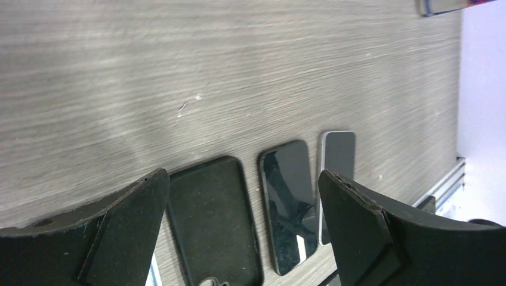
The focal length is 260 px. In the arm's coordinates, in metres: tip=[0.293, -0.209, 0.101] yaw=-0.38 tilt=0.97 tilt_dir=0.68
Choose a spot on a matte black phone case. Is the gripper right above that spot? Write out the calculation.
Matte black phone case: pixel (207, 205)
Where the gripper would land: (188, 159)
Gap right in the image ≈ 0.017 m
Gap up in the image ≈ -0.043 m
Image right, in the arm's axes = (cos(yaw), sin(yaw)) = (cos(-0.38), sin(-0.38)) = (0.929, -0.371)
Image up, in the arm's axes = (-sin(yaw), cos(yaw)) = (0.371, 0.929)
Move = gap right × image right + gap up × image up = 0.017 × (0.929, -0.371) + (-0.043) × (0.371, 0.929) = (0.000, -0.046) m
Goal = tip + move = (0.293, -0.209) + (0.000, -0.046) = (0.293, -0.255) m
Length of the move = √(0.000² + (-0.046)²) = 0.046 m
Lined up (within 0.02 m)? 0.046 ≥ 0.02, so no
